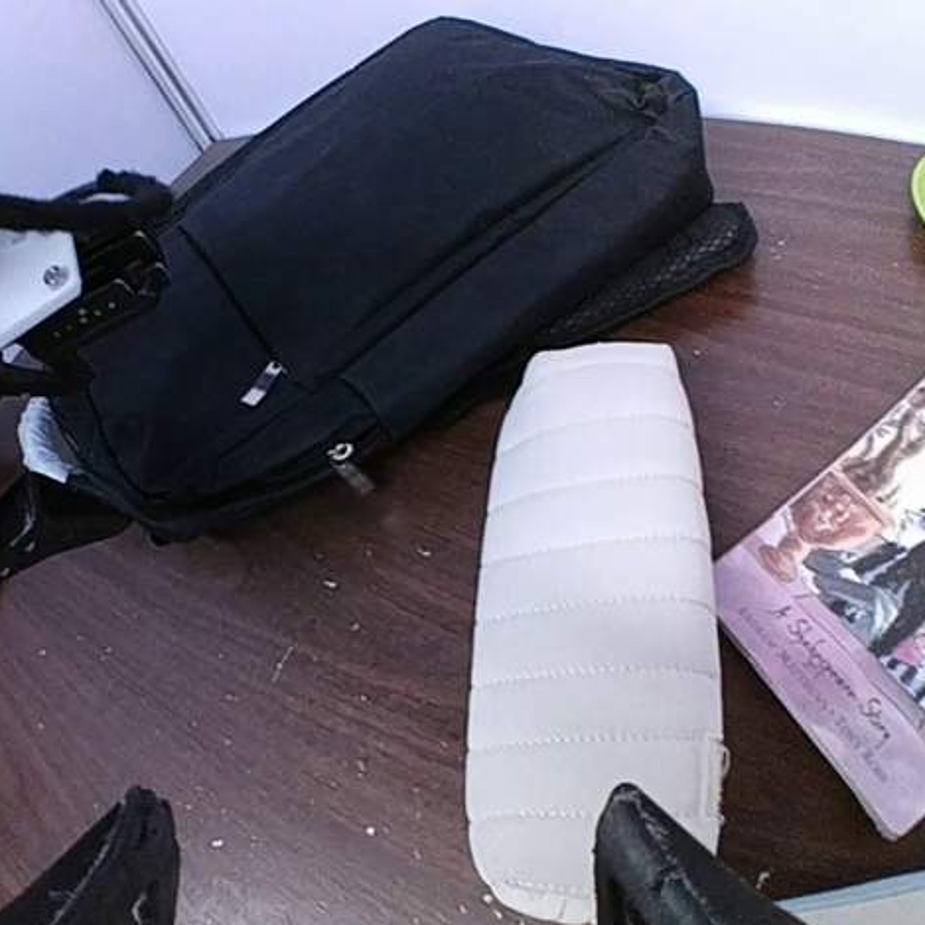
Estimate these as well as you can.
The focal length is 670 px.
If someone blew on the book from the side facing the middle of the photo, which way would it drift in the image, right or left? Right.
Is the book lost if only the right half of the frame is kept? No.
